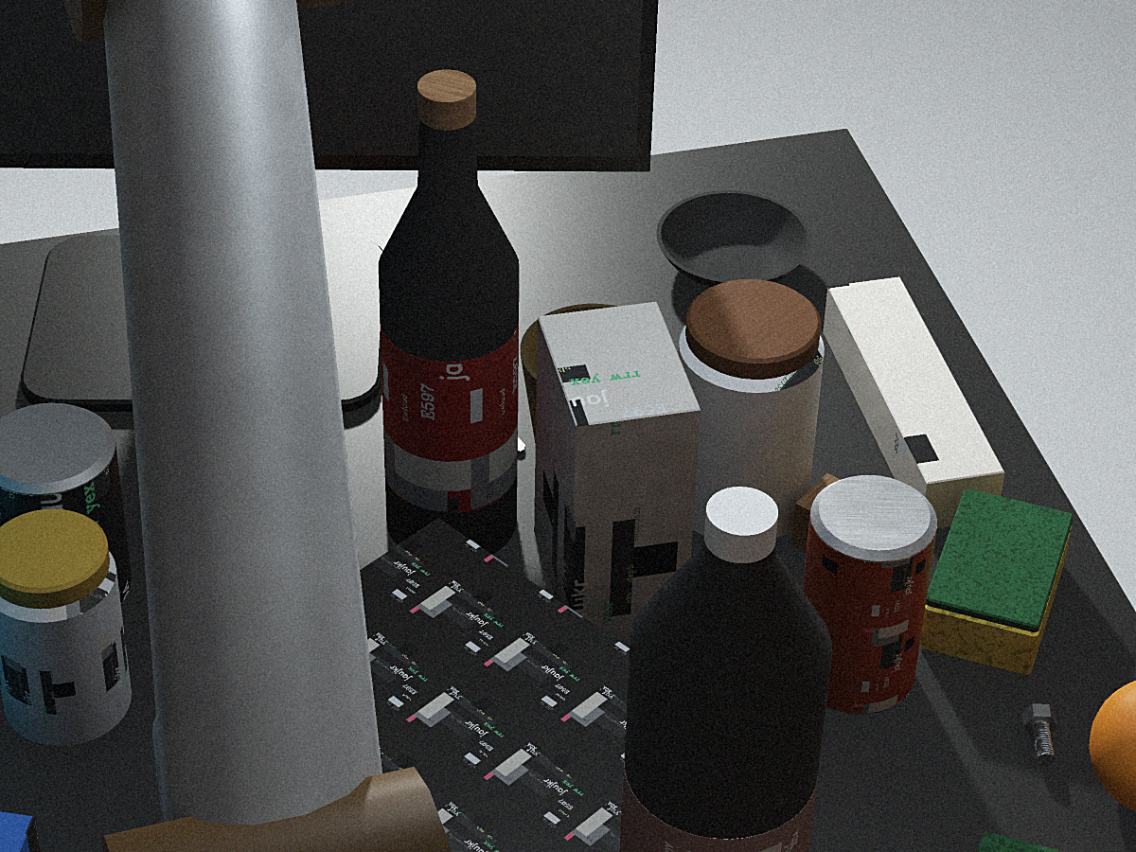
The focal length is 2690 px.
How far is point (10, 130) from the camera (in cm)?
159.7
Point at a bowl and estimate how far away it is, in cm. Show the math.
Pixel: (733, 238)
Edges: (658, 243), (810, 232)
Apparent span = sqrt((810 - 658)**2 + (243 - 232)**2) = 152 px
True span ~ 9.9 cm
Distance = focal length * true span / apparent span = 2690 * 9.9 / 152 = 175.2 cm
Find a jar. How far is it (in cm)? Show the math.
Pixel: (61, 630)
Edges: (44, 509), (72, 744)
Apparent span = sqrt((72 - 44)**2 + (744 - 509)**2) = 237 px
True span ~ 12.8 cm
Distance = focal length * true span / apparent span = 2690 * 12.8 / 237 = 145.3 cm
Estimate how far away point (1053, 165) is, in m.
3.481
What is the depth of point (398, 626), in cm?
142.8
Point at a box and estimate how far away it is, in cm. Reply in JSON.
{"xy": [612, 460], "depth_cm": 141.2}
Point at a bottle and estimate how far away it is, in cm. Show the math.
Pixel: (450, 337)
Edges: (380, 312), (518, 312)
Apparent span = 518 - 380 = 138 px
True span ~ 7.4 cm
Distance = focal length * true span / apparent span = 2690 * 7.4 / 138 = 144.2 cm
